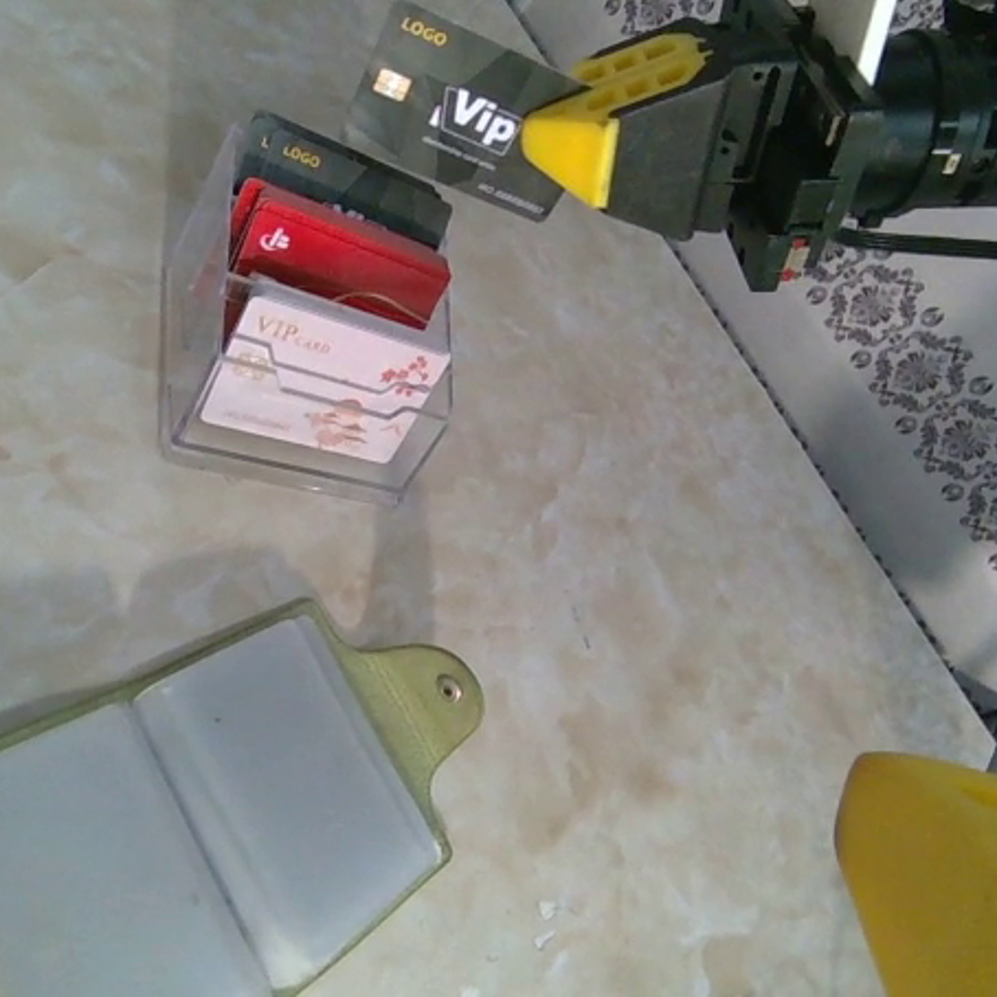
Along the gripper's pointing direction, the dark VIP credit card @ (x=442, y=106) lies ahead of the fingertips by 25.7 cm.
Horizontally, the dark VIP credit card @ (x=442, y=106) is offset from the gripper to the right.
